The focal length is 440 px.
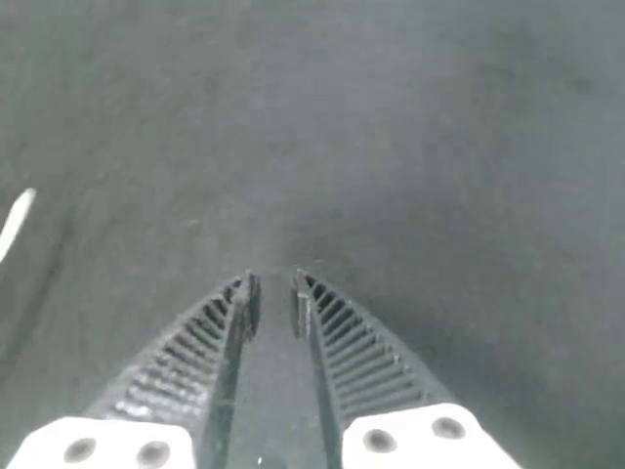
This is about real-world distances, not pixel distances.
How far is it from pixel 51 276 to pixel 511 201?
0.543 ft

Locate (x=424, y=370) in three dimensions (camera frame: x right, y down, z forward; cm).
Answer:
(2.4, 2.9, 9.1)

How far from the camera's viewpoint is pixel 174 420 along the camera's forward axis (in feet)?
0.259

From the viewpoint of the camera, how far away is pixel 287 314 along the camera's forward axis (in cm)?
15.5

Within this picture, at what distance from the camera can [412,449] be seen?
73 millimetres

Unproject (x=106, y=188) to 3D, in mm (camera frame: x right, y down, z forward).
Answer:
(-71, -15, 159)

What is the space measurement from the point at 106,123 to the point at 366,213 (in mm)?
100

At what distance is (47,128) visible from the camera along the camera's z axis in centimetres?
16.2

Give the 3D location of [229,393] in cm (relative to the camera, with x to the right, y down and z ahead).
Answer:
(-1.7, 3.6, 9.8)

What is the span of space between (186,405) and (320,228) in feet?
0.289

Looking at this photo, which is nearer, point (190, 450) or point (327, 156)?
point (190, 450)

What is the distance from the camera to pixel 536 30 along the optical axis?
0.174 m

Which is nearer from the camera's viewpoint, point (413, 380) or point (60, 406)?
point (413, 380)

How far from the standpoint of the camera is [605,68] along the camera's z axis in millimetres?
173

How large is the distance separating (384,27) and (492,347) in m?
0.125

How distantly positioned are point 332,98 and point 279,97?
2.0 cm

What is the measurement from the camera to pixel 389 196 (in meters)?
0.162

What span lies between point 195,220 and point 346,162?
5.8 cm

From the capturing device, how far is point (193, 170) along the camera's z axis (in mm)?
161

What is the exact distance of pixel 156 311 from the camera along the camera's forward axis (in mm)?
153
